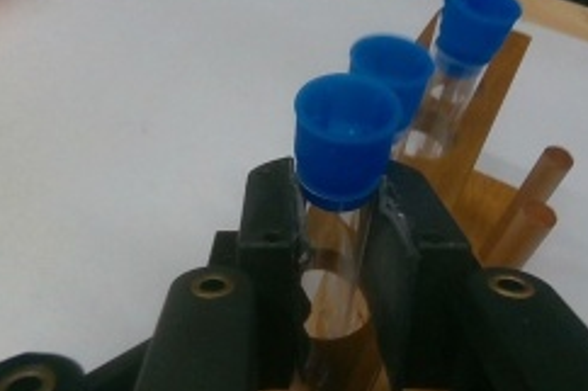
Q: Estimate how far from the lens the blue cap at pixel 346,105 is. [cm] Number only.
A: 7.6
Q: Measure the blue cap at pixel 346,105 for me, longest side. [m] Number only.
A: 0.020
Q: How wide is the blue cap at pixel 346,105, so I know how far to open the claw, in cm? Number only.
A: 1.3
